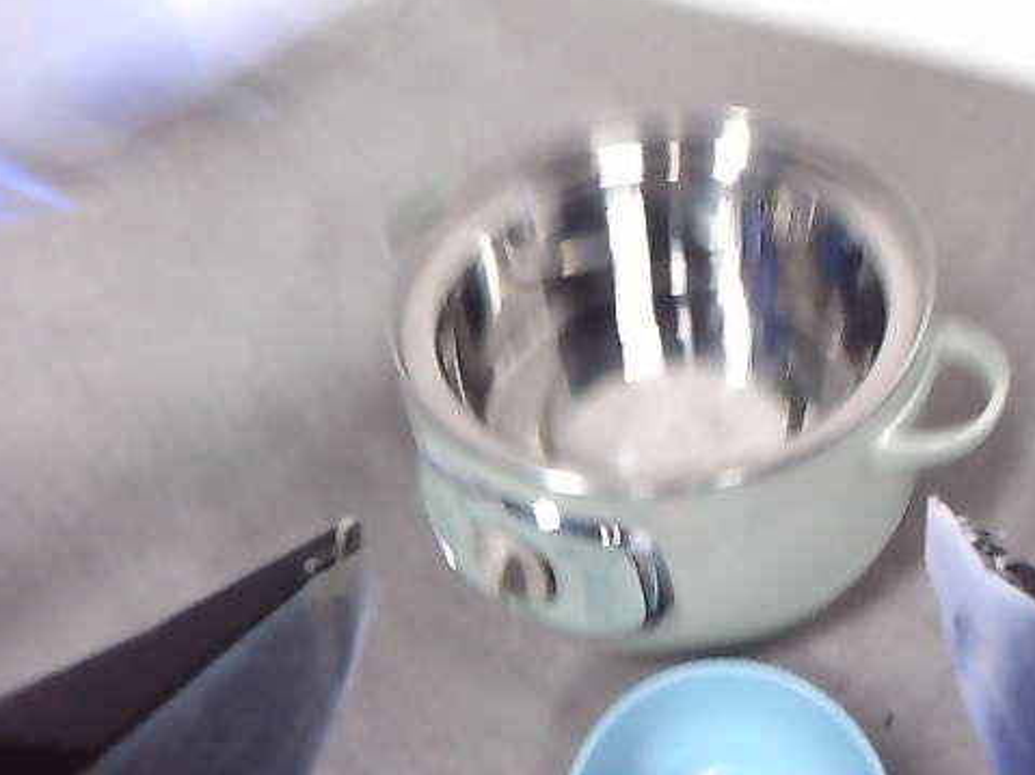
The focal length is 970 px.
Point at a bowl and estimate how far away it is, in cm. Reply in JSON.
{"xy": [815, 773], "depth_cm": 38.6}
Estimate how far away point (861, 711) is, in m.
0.426
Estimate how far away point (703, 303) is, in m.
0.507
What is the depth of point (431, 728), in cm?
43.7
